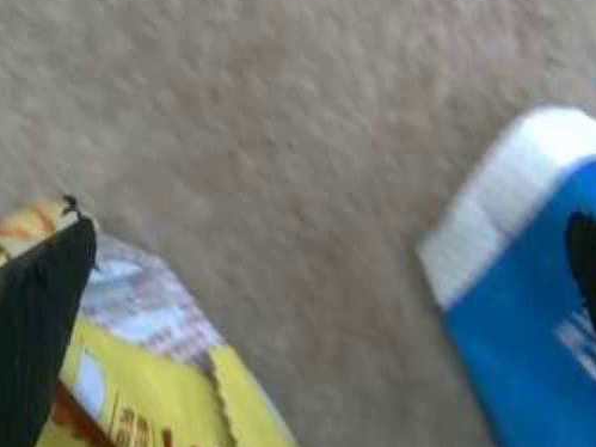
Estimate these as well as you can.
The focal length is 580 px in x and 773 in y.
* **Distance (the blue wrapper at 548,349, the spot at pixel 172,360):** 4 in
* **camera distance difference the blue wrapper at 548,349 vs the spot at pixel 573,252:** 1 in
* **distance between the spot at pixel 502,301 and the spot at pixel 502,411:** 1 in
* **Euclidean the spot at pixel 573,252–the spot at pixel 176,341:** 4 in
* **the spot at pixel 176,341 camera range:** 5 in
* **the spot at pixel 172,360 depth:** 5 in
* **measured depth of the spot at pixel 502,301:** 6 in
* **camera range to the spot at pixel 502,411:** 6 in
